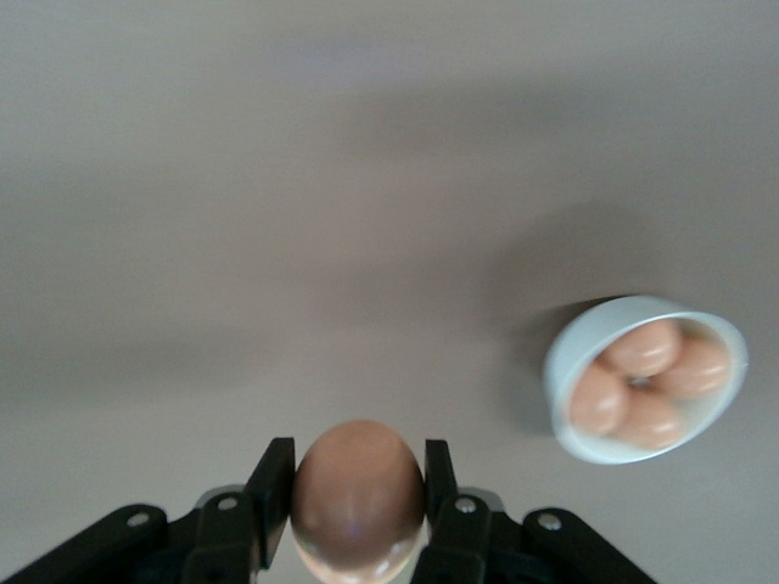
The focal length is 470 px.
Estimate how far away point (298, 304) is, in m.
0.29
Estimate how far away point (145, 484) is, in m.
0.34
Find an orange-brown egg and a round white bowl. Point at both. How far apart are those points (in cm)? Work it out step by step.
Orange-brown egg: at (645, 352), depth ~ 27.6 cm
Round white bowl: at (604, 323), depth ~ 29.4 cm
Gap across the image ~ 2.3 cm
Depth gap = 29.4 - 27.6 = 1.8 cm
Total distance = sqrt(gap across the image**2 + depth gap**2) = sqrt(2.3**2 + 1.8**2) = 2.9 cm
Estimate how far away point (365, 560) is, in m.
0.13
